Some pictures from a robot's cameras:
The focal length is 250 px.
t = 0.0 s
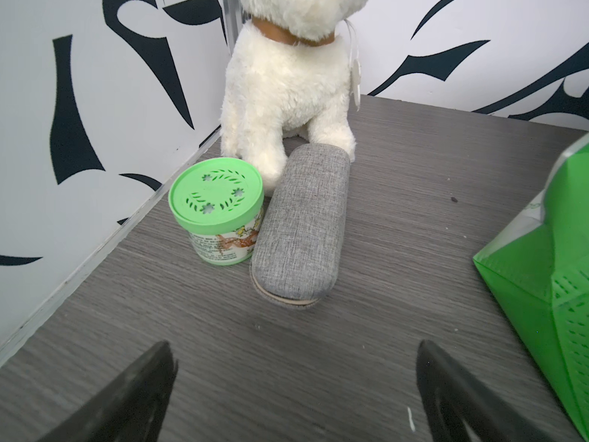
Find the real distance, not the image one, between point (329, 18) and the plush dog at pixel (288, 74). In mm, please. 46 mm
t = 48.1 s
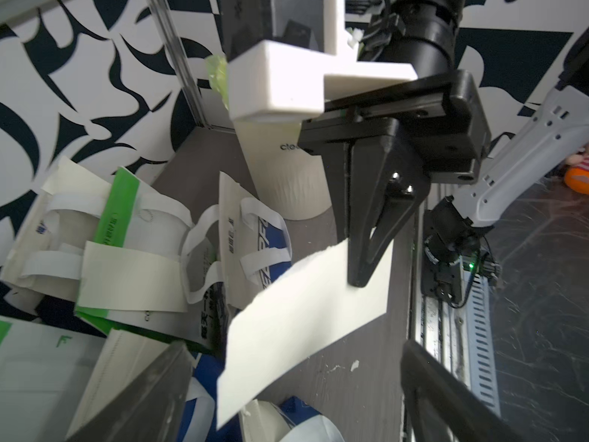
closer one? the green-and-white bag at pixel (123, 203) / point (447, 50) Point (447, 50)
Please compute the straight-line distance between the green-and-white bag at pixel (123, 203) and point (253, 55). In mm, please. 330 mm
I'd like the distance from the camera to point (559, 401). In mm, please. 407 mm
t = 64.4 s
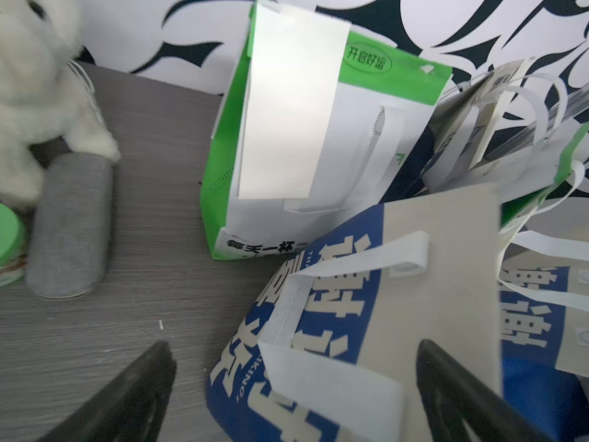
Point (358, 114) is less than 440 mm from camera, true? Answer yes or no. Yes
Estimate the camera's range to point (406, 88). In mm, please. 218 mm
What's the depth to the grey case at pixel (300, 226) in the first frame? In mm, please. 169 mm
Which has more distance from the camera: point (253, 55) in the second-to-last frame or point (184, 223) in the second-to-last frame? Point (184, 223) in the second-to-last frame
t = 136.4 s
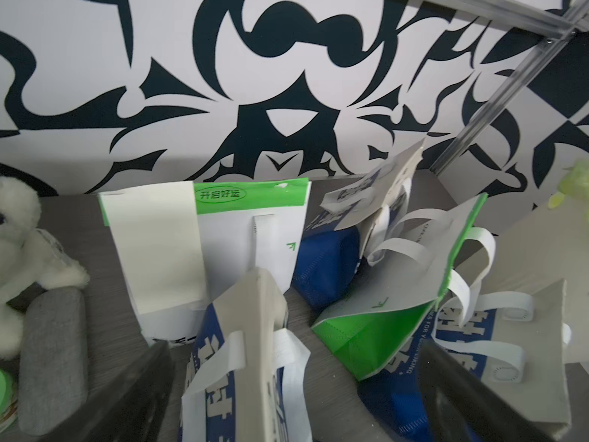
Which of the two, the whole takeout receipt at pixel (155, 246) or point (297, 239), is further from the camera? Point (297, 239)
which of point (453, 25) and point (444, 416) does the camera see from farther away Point (453, 25)
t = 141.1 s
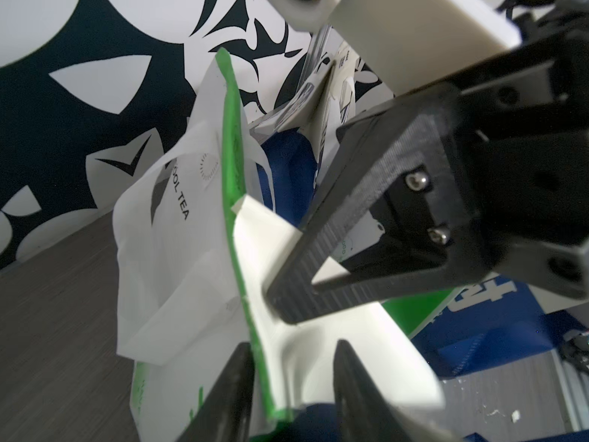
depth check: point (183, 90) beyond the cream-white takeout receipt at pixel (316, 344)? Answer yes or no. Yes
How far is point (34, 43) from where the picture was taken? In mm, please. 219 mm
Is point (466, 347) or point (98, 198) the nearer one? Point (466, 347)
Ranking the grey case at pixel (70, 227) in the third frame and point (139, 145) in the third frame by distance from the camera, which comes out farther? Point (139, 145) in the third frame
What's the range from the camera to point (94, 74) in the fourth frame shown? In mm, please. 349 mm
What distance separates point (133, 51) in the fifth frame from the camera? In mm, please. 297 mm
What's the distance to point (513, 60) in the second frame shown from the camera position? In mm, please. 521 mm
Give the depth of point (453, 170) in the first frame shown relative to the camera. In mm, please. 279 mm
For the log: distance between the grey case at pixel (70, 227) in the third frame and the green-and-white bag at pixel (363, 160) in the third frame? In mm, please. 293 mm
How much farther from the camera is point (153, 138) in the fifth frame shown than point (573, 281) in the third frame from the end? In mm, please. 98 mm
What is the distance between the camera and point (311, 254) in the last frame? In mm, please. 84 mm
